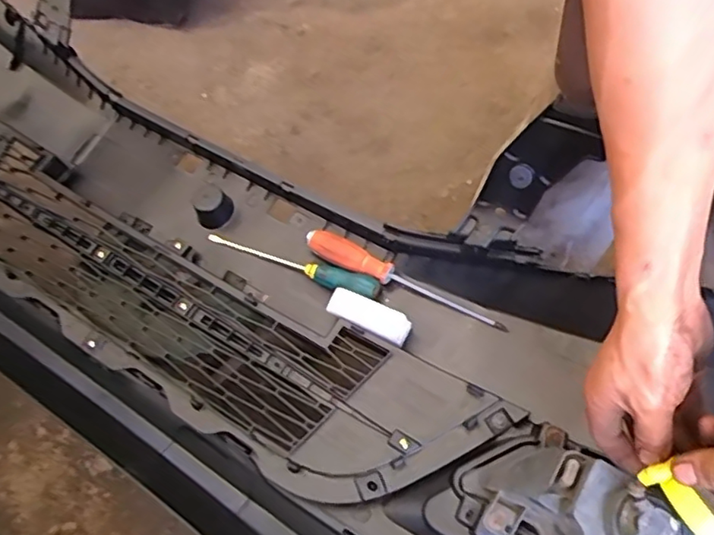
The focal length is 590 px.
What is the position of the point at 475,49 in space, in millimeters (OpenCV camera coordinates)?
(282, -519, 1392)

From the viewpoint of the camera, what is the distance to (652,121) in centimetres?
31.5

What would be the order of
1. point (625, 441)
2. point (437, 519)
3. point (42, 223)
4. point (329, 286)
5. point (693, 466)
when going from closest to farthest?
point (693, 466), point (625, 441), point (437, 519), point (329, 286), point (42, 223)

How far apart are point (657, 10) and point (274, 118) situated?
3.714 feet

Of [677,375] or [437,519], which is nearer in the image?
[677,375]

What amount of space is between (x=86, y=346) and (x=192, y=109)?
797 millimetres

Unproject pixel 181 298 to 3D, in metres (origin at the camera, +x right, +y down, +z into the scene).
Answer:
(-0.213, 0.037, 0.710)

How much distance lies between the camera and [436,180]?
116.4cm

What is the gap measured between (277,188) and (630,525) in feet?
1.852

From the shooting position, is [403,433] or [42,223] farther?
[42,223]

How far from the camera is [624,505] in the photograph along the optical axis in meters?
0.409

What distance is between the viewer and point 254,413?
2.048ft

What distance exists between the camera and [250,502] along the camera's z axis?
2.063 ft

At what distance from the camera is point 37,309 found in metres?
0.752

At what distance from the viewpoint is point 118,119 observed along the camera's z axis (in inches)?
34.93

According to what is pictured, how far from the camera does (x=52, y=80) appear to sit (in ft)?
2.913

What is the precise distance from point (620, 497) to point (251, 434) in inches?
14.24

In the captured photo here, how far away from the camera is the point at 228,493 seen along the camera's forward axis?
2.109 ft

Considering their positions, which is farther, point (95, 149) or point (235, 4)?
point (235, 4)

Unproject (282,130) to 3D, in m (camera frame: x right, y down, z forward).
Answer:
(-0.168, -0.309, 1.319)

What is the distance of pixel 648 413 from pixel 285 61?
1.282 metres

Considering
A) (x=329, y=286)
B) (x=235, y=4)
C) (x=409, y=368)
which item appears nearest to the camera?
(x=409, y=368)

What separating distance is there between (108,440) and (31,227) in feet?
1.052
